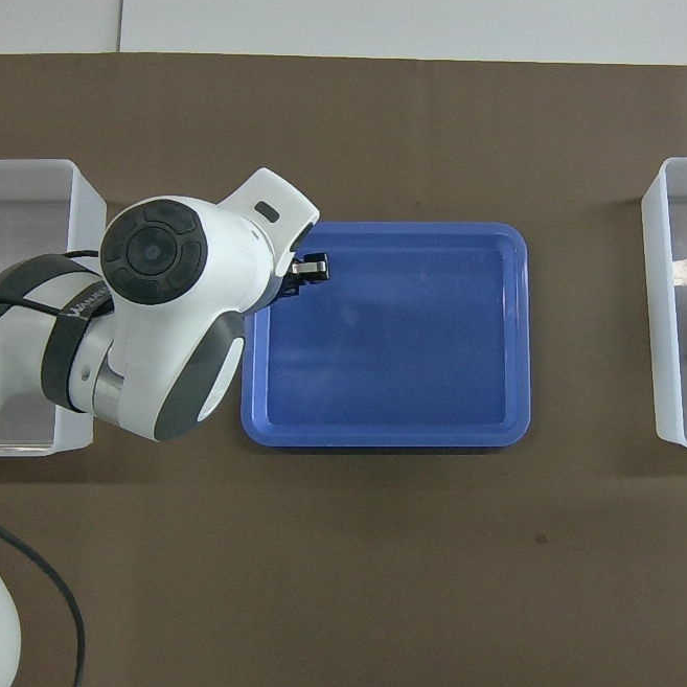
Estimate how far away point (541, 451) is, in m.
0.861
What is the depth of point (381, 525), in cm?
85.2
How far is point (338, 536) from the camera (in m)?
0.850
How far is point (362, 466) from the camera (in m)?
0.858
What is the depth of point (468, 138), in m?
0.922
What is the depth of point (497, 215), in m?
0.898
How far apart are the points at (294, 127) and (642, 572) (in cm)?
69.8
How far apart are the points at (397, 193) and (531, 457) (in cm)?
36.6
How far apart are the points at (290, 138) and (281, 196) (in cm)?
33.7
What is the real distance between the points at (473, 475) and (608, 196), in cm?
38.8
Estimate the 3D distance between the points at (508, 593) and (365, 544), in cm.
17.9
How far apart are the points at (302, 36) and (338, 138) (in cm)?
14.6
